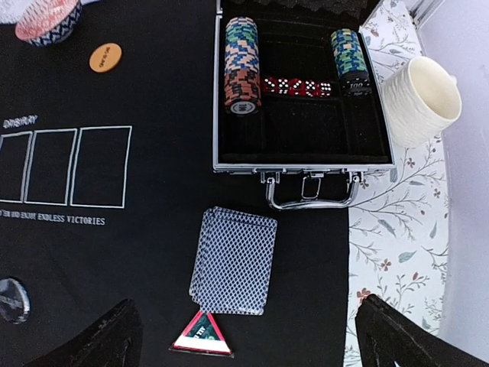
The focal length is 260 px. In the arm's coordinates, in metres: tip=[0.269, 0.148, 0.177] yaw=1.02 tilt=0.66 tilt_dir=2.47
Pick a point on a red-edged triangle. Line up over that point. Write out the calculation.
Red-edged triangle: pixel (201, 338)
Going straight down, the gripper lands at: (235, 271)
Error right in the image ≈ -0.036 m
Error up in the image ≈ -0.076 m
Image right, in the arm's axes = (cos(yaw), sin(yaw)) = (cos(1.02), sin(1.02)) = (0.523, 0.852)
Image up, in the arm's axes = (-sin(yaw), cos(yaw)) = (-0.852, 0.523)
Move = error right × image right + error up × image up = -0.036 × (0.523, 0.852) + (-0.076) × (-0.852, 0.523) = (0.046, -0.070) m
Target = tip + move = (0.269, 0.148) + (0.046, -0.070) = (0.315, 0.078) m
Distance to move = √(0.046² + (-0.070)²) = 0.084 m
Lined up already (within 0.02 m)? 0.084 ≥ 0.02, so no
